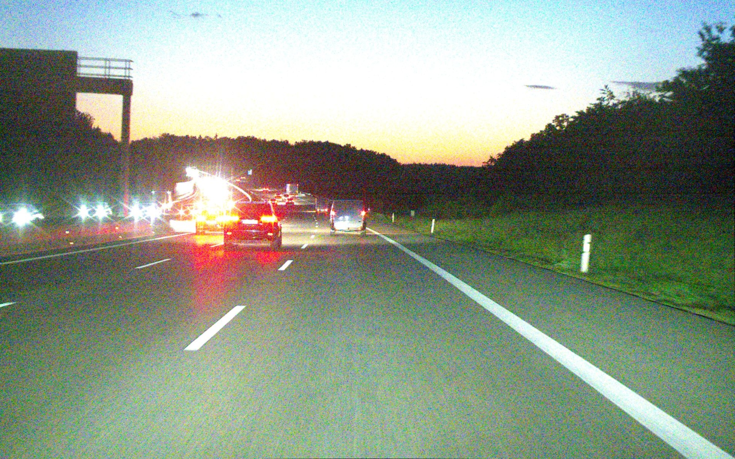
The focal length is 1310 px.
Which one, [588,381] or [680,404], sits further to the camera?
[588,381]

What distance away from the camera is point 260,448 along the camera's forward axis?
8.28 metres

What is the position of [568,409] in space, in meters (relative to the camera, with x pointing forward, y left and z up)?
(9.97, -1.55, -1.39)

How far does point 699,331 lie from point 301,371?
6708 millimetres

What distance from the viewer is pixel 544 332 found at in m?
16.2

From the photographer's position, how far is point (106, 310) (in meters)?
18.5

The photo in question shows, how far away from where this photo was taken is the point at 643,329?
16813 millimetres

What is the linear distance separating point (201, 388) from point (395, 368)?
215 centimetres

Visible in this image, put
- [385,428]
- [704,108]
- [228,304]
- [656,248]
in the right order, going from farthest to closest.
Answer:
[704,108]
[656,248]
[228,304]
[385,428]

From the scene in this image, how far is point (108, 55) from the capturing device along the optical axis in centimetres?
6499

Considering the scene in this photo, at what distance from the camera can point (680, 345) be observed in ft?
48.7

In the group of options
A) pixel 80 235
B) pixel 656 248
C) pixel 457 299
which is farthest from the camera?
pixel 80 235

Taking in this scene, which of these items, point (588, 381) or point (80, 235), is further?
point (80, 235)

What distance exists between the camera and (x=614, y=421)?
9.35 metres

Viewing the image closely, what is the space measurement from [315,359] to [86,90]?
55.6 metres

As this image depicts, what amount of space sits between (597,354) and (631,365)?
3.16ft

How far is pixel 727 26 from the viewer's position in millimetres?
78888

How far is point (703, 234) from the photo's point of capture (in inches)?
1455

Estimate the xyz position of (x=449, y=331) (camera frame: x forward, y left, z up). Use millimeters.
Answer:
(16101, -1032, -1299)

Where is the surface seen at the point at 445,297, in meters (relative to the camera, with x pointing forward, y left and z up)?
(22.18, -1.37, -1.23)

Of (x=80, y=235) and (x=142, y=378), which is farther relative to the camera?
(x=80, y=235)

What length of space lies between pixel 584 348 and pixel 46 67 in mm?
55872

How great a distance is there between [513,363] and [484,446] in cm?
449
